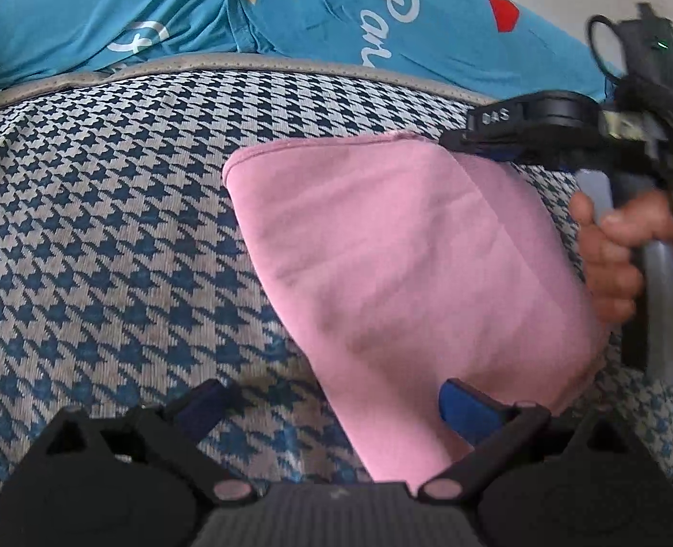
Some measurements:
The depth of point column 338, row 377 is 15.2 centimeters.
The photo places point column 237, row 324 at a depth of 17.4 centimeters.
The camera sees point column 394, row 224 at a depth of 20.2 centimeters.
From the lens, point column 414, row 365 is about 16.4 centimeters away.
